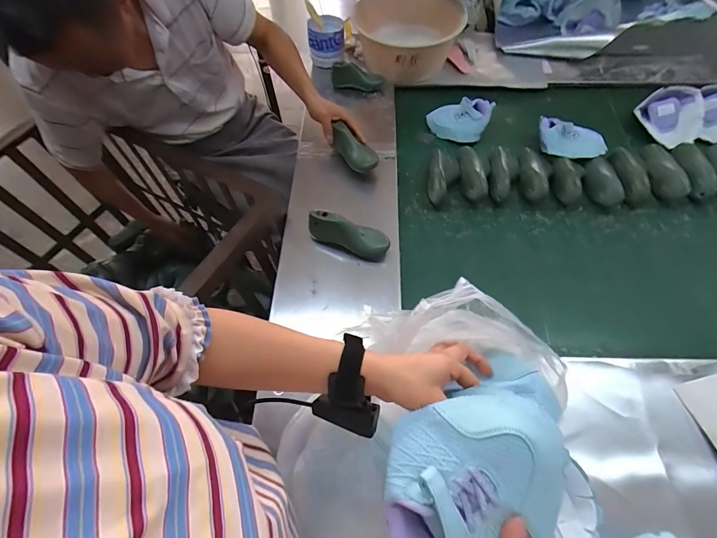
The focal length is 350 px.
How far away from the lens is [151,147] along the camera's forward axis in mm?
885

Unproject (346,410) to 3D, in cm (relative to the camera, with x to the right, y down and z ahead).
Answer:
(-1.3, 15.0, 37.8)

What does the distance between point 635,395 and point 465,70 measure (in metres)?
0.90

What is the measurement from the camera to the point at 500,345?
1.401ft

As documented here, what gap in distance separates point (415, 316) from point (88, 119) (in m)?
0.88

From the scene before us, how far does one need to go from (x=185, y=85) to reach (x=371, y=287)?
2.121ft

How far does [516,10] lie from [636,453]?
114.9cm

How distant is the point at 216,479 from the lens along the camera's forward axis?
20.7 centimetres

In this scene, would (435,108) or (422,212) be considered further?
(435,108)

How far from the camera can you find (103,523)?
157mm

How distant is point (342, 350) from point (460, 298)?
0.14 meters

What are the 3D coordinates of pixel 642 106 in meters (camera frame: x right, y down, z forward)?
(0.716, -0.410, 0.894)

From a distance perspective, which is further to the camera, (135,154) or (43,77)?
(135,154)

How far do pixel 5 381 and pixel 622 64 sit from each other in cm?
139.5

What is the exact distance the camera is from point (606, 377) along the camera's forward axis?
1.946 ft

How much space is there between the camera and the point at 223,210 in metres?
1.06

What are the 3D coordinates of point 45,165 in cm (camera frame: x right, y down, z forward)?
(-87.3, -28.8, 99.1)

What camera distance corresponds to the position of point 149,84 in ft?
2.53

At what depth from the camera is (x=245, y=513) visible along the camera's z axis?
0.21 meters

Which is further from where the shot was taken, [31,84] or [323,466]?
[31,84]

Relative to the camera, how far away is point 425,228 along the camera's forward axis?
31.01 inches

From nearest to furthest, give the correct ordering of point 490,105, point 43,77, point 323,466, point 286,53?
point 323,466 < point 43,77 < point 490,105 < point 286,53

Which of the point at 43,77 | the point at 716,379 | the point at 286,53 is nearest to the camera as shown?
the point at 716,379
